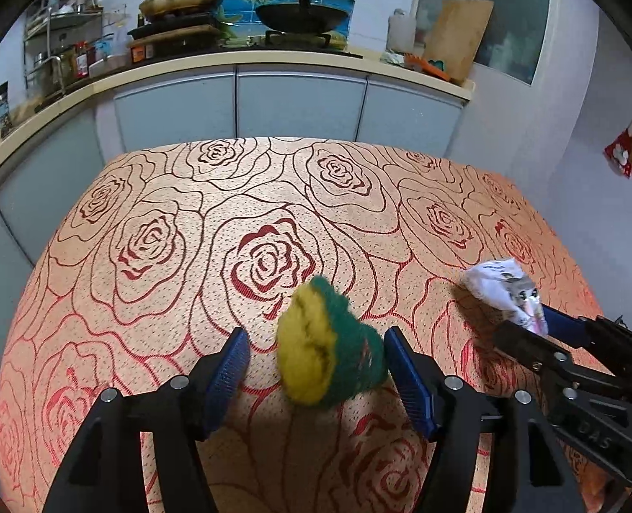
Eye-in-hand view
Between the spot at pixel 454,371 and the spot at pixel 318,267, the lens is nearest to the spot at pixel 454,371.
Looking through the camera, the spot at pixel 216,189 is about 218 millimeters away.
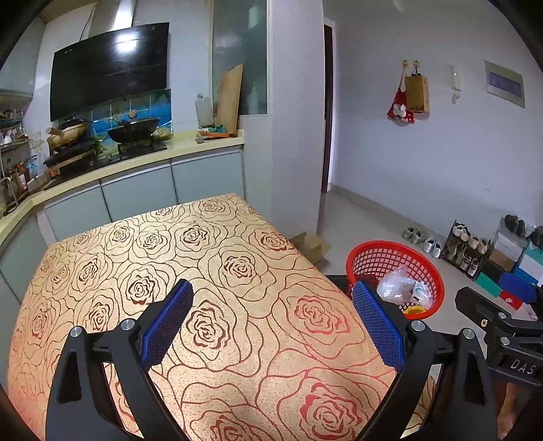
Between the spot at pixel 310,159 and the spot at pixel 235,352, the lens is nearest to the spot at pixel 235,352.
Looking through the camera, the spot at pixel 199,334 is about 228 millimeters away.
